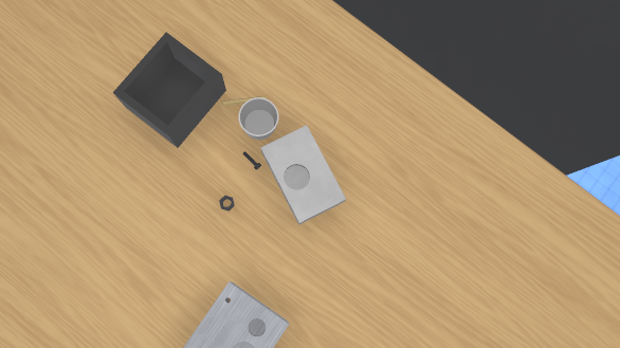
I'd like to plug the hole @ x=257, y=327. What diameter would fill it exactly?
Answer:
approximately 0.019 m
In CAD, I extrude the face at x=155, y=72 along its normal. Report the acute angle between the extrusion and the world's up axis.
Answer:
approximately 89°
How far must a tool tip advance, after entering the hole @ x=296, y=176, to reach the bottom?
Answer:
approximately 0.007 m
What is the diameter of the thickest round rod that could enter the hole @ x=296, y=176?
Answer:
approximately 0.031 m
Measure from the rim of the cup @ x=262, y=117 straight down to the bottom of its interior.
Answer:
approximately 0.031 m
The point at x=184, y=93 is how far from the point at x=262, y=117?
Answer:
approximately 0.100 m
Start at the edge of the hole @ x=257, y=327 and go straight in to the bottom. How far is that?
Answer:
approximately 0.008 m
